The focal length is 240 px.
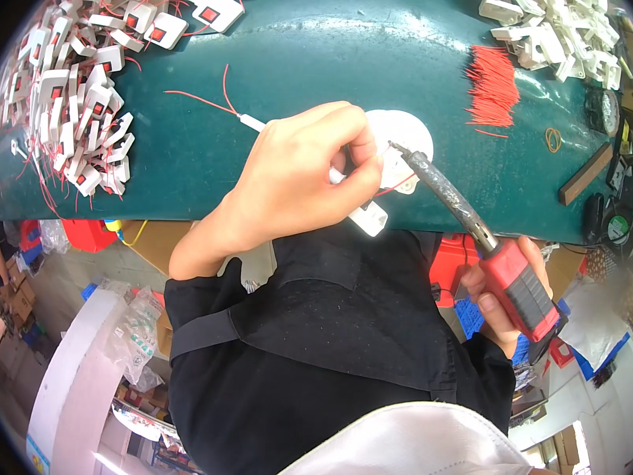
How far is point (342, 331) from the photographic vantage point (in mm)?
219

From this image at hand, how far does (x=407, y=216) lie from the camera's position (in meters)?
0.279

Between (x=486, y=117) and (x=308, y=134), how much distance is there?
9.05 inches

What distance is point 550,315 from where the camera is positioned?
0.102 metres

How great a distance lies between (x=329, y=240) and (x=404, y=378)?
23.8 centimetres

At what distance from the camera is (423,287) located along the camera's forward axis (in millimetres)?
289

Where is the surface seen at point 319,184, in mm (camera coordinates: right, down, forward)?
(2, -30, 139)

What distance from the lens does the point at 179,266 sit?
257mm

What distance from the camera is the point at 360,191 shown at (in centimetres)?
15.1

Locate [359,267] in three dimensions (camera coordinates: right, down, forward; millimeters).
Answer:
(56, 39, 313)

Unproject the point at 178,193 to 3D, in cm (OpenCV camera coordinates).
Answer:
(-17.8, -5.7, 27.4)

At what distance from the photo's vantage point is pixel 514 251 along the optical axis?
0.116 meters

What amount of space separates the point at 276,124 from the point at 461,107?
0.209 m

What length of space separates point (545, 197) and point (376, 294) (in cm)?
30.6

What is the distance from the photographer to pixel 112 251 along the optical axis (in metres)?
1.236

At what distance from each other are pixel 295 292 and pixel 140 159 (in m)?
0.269

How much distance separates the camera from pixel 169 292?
26.3 cm

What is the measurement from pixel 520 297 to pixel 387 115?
165 millimetres
